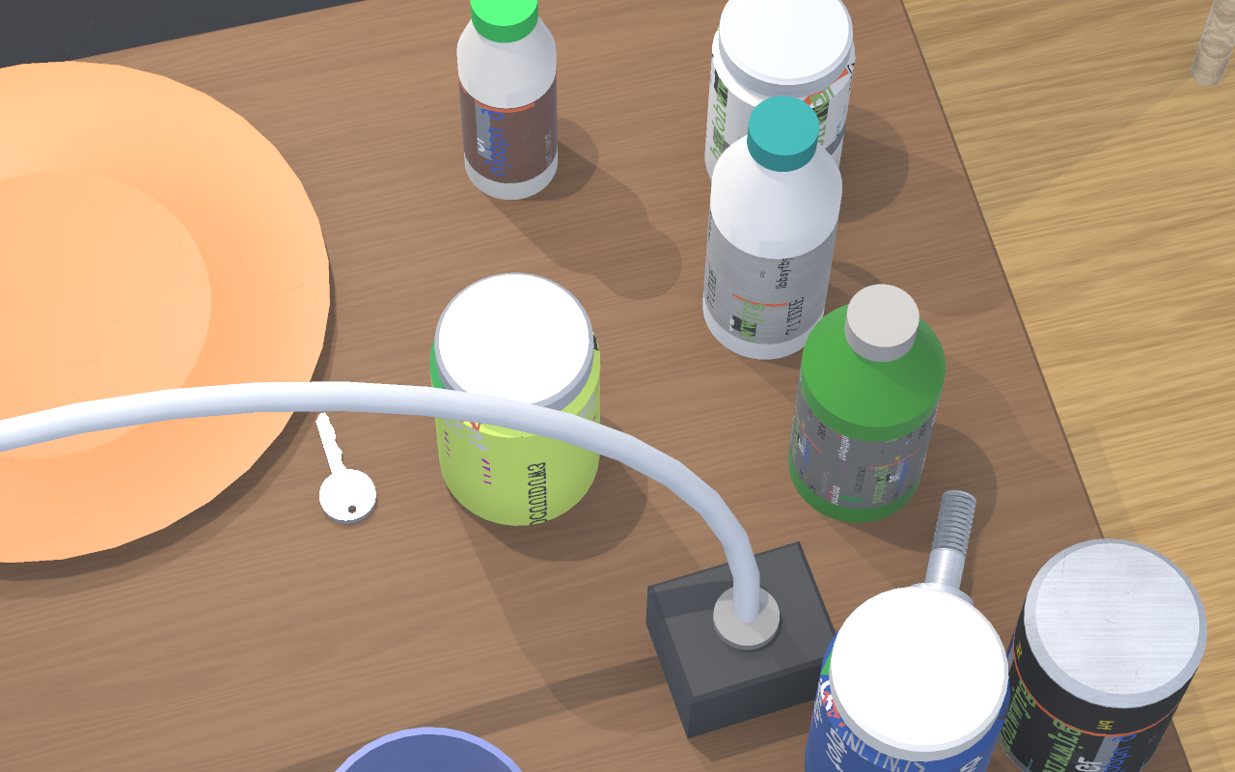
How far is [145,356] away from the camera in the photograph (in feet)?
4.25

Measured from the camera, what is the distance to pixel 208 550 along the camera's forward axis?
125.3cm

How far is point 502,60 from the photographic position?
1.25 m

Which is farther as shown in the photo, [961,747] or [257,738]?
[257,738]

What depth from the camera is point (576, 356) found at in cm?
117.2

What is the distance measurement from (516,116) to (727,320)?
0.443 feet

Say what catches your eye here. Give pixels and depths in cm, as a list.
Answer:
- jar (910, 688): 109.9 cm

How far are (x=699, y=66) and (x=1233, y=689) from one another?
0.93m

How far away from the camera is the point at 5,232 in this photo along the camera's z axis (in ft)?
4.35

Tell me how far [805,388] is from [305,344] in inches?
9.60

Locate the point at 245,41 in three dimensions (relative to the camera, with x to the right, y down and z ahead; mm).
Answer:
(-185, -171, 1383)

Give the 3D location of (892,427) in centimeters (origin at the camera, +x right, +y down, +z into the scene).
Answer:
(11.7, 1.8, 118.1)

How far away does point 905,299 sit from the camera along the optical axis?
3.805 ft

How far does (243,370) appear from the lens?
128.5 cm

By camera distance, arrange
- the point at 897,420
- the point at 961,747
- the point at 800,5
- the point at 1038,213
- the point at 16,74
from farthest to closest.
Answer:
the point at 1038,213 > the point at 16,74 > the point at 800,5 > the point at 897,420 > the point at 961,747

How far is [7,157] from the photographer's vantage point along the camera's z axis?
4.402ft

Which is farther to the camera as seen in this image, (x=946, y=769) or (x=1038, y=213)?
(x=1038, y=213)

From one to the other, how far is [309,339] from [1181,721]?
1.02 meters
